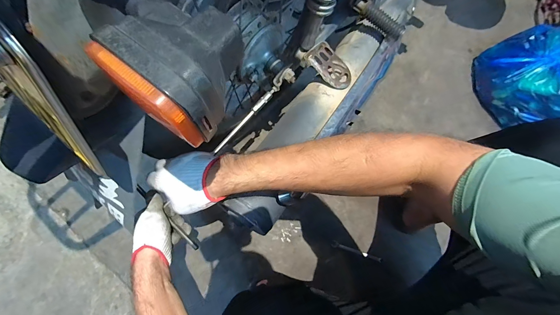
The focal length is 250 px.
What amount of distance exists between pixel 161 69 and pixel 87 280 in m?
0.85

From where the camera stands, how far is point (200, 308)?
2.113 feet

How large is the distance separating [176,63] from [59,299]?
3.029 ft

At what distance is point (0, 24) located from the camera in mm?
181

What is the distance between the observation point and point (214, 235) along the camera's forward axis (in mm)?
726

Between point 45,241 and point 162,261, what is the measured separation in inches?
24.10

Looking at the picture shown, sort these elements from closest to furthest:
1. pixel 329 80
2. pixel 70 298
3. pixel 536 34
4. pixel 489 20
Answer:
pixel 329 80, pixel 70 298, pixel 536 34, pixel 489 20

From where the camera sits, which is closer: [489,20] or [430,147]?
[430,147]

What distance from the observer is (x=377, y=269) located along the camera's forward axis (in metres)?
0.72

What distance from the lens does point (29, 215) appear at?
75.7 cm

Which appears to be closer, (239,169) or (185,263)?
(239,169)

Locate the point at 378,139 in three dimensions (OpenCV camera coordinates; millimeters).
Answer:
(101, -18, 257)

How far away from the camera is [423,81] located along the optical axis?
0.91 meters

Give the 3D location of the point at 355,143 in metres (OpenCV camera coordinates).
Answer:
(0.079, -0.015, 0.265)

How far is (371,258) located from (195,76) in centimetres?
75.3

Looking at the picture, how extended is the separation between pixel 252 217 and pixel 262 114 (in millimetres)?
488

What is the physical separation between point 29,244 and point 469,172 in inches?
41.72

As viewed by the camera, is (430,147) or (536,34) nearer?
(430,147)

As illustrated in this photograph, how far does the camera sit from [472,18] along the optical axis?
3.337 ft

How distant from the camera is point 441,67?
3.014 ft

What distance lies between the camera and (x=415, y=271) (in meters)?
0.70

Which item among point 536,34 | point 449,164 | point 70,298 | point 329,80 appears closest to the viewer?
point 449,164

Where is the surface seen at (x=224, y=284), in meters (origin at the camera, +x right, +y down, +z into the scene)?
(-0.150, 0.345, 0.685)
